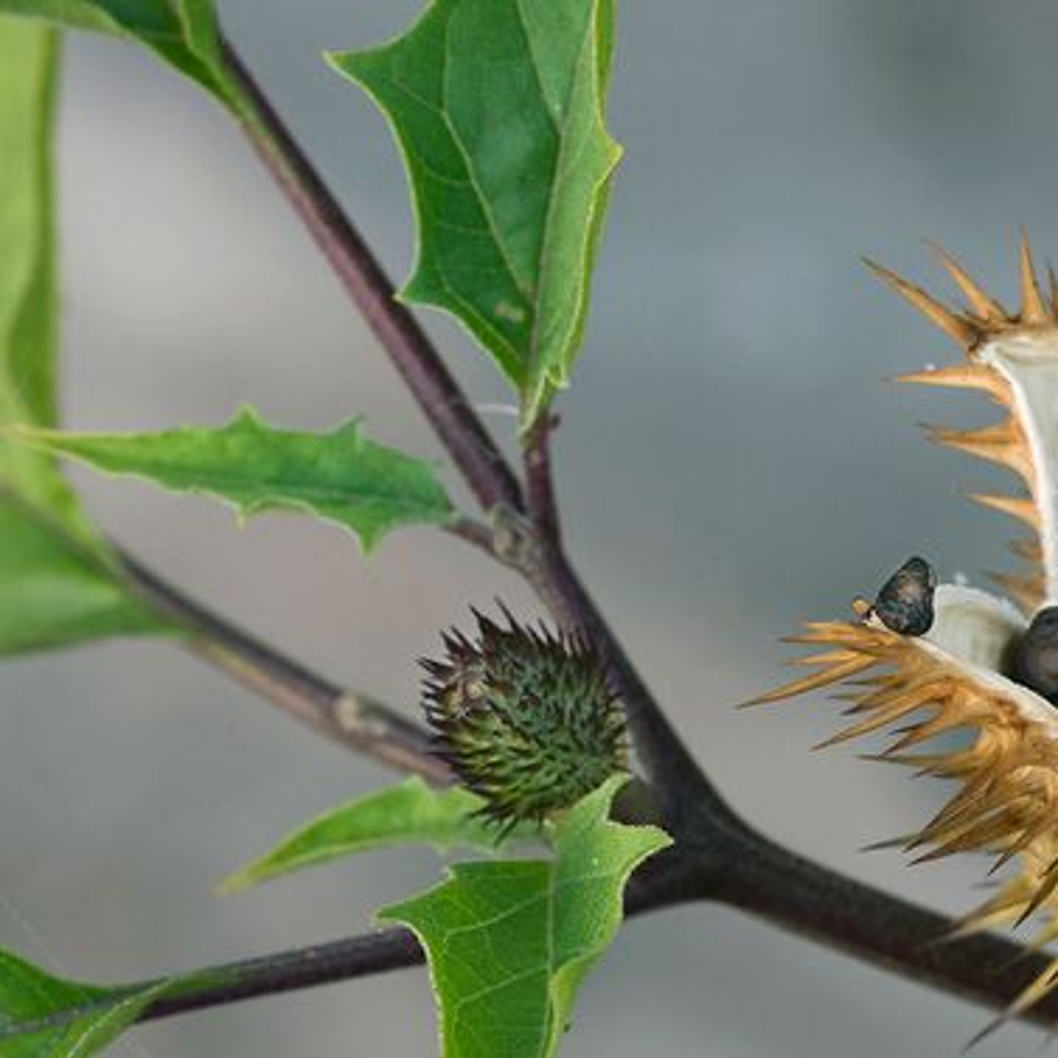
distance from camera to the branch near 935,949?
=> 232 mm
How much is the width of the green seed pod near 523,717?
=> 12 mm
How long would the green leaf near 273,472 be if I held it up to a ruler?
=> 26 mm
